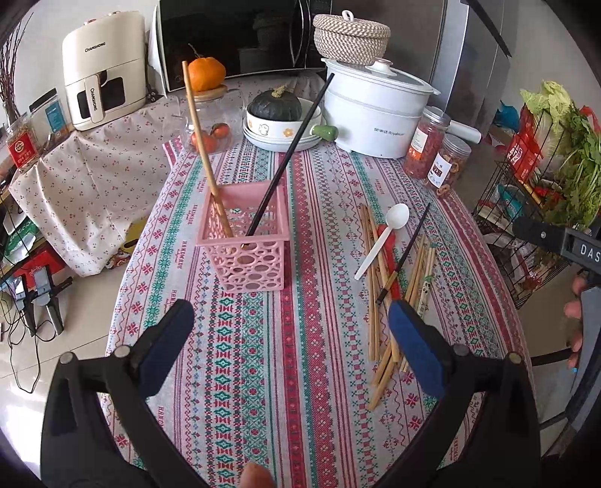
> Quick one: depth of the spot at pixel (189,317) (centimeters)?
9.9 cm
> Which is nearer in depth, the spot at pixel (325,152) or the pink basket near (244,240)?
The pink basket near (244,240)
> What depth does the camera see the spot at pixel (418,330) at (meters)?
0.073 m
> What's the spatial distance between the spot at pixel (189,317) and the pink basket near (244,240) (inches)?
3.4 in
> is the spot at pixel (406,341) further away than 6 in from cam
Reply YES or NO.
NO
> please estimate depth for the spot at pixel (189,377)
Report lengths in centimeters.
18.6 cm
